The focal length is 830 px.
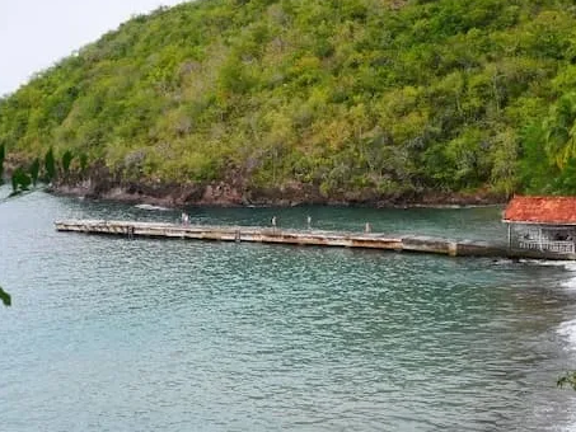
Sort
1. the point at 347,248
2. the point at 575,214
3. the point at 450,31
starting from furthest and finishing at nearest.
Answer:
the point at 450,31 > the point at 347,248 > the point at 575,214

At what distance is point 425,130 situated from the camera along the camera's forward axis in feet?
193

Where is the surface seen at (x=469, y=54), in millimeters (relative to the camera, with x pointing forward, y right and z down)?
(63282, 13966, -12451)

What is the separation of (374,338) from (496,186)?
3103 centimetres

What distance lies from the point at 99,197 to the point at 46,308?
1635 inches

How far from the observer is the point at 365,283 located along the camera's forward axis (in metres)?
31.5

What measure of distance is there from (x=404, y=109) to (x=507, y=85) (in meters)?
7.63

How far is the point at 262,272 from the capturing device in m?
34.8

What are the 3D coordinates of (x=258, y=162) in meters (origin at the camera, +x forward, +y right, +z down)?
(63.17, -2.23, -4.13)

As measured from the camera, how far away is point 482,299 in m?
27.6

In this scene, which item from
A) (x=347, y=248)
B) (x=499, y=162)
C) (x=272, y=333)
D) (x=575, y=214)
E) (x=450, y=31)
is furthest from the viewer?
(x=450, y=31)

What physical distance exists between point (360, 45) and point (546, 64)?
18.0 m

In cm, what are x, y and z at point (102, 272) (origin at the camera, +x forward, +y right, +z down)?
(3686, -826, 252)

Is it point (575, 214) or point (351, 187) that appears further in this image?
point (351, 187)

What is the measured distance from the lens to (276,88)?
7179cm

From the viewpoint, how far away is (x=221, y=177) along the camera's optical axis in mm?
63943

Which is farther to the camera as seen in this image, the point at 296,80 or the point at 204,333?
the point at 296,80

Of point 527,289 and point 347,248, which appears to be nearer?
point 527,289

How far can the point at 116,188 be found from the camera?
7006 cm

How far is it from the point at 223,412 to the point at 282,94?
5372cm

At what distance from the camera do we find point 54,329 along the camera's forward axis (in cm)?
2702

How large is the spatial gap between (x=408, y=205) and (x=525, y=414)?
3787 cm

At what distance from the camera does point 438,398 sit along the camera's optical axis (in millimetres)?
18407
